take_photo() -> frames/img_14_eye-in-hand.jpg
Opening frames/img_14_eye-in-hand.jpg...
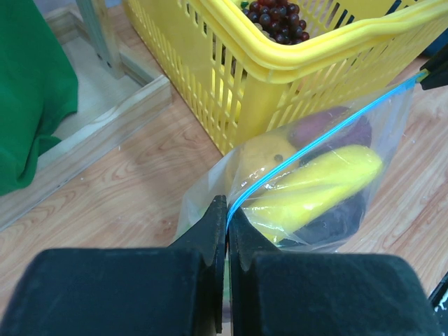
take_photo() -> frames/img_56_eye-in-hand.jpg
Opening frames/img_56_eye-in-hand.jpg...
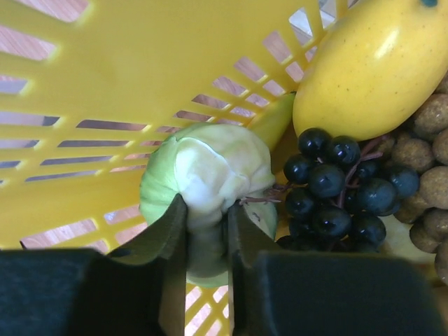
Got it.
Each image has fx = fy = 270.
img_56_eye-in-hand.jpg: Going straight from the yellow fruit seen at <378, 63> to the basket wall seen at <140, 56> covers 4.0 in.
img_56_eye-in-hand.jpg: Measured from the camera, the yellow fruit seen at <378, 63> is 4.7 in away.
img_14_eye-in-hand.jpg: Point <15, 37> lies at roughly 12.6 in from the camera.
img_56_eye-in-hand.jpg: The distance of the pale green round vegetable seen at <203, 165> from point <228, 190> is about 0.7 in.
